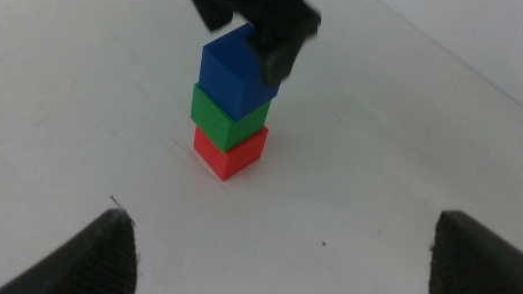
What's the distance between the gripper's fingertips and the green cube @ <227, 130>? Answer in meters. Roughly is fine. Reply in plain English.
About 0.33 m straight-line.

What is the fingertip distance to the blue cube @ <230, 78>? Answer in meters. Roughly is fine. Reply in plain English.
Distance is 0.29 m.

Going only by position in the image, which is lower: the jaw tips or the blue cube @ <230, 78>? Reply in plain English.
The jaw tips are lower in the image.

